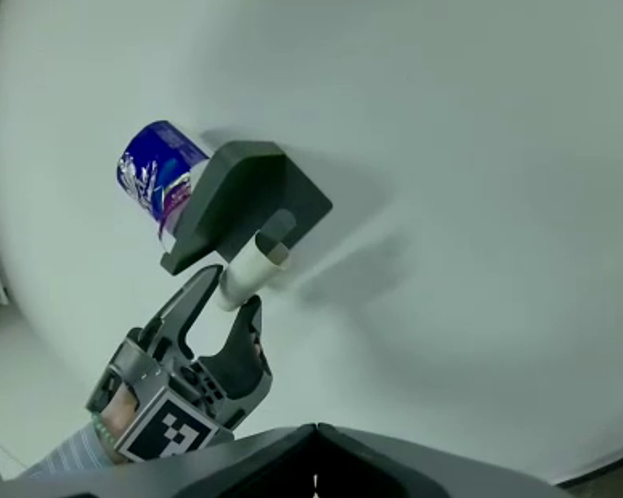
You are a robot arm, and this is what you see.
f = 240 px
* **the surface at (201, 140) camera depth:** 294 millimeters.
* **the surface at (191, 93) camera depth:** 276 millimeters.
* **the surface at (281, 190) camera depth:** 285 millimeters.
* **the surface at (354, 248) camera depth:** 283 millimeters.
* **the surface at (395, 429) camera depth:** 373 millimeters.
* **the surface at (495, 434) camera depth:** 301 millimeters.
